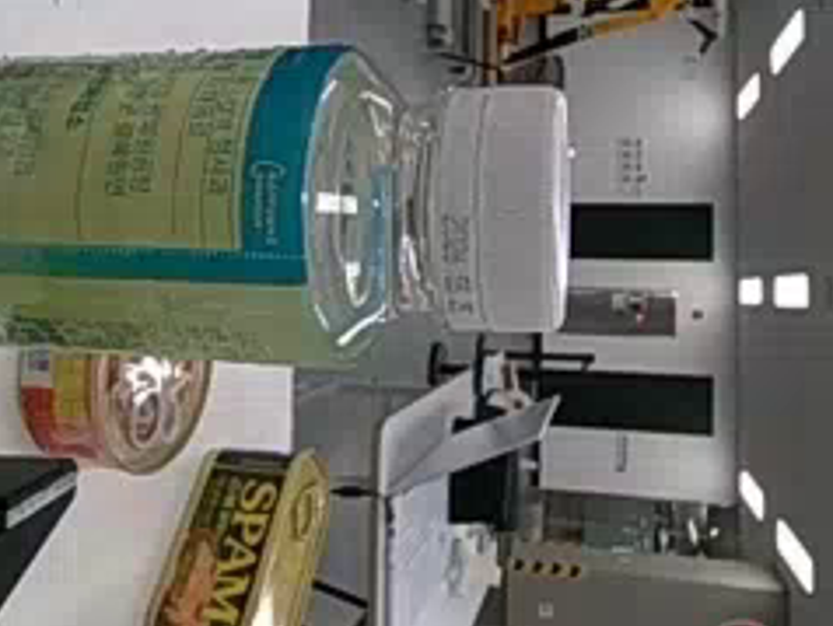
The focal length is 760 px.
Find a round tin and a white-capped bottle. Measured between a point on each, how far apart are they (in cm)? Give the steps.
Round tin: pixel (113, 414), depth: about 24.7 cm
White-capped bottle: pixel (89, 208), depth: about 11.3 cm
Offset in the image plane: about 8.4 cm
Depth offset = 24.7 - 11.3 = 13.4 cm
Total distance = sqrt(offset in the image plane^2 + depth offset^2) = sqrt(8.4^2 + 13.4^2) = 15.8 cm
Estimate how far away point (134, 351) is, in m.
0.127
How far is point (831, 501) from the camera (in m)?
5.573
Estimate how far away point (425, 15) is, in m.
4.089
